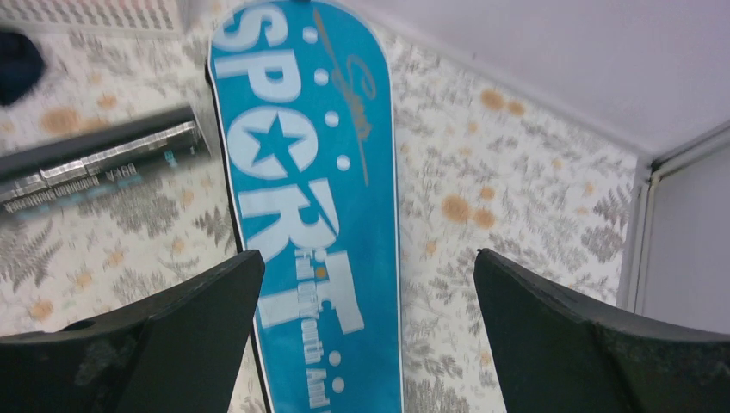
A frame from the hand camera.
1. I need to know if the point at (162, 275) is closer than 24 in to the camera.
Yes
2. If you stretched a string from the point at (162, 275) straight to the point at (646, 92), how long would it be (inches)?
26.8 in
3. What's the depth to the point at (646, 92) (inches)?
20.9 in
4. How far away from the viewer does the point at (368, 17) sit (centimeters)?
59.5 cm
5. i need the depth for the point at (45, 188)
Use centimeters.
36.5 cm
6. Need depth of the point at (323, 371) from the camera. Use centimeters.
35.6 cm
